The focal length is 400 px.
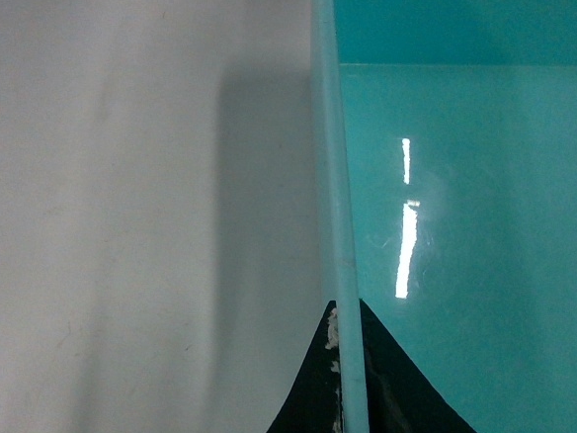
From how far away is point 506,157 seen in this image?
0.185 meters

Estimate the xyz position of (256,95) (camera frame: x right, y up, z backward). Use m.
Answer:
(-0.016, 0.060, -0.201)

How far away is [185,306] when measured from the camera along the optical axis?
16.6cm

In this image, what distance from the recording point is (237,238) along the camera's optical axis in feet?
0.571

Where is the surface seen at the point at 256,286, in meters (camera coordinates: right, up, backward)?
(-0.013, -0.029, -0.167)

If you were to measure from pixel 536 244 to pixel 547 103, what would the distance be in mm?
75

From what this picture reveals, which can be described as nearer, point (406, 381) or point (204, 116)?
point (406, 381)

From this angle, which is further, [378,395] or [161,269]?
[161,269]

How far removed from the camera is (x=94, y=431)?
0.478 feet

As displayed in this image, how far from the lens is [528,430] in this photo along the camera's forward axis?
149 mm

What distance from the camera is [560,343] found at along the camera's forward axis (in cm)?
16.0

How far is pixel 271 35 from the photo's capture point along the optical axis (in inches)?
8.54

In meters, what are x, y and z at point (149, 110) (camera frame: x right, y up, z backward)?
(-0.067, 0.051, -0.196)

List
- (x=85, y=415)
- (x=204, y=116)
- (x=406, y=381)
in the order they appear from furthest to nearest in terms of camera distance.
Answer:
(x=204, y=116), (x=85, y=415), (x=406, y=381)

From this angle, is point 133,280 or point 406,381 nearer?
point 406,381

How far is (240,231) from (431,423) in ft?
0.410

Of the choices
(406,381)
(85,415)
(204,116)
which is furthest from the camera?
(204,116)

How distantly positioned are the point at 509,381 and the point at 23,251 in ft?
0.677

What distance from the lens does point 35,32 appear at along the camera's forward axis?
0.211 meters

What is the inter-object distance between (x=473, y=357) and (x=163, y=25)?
0.219 metres

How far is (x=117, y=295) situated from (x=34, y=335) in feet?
0.110

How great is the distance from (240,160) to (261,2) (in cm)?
10.3

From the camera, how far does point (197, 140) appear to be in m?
0.191
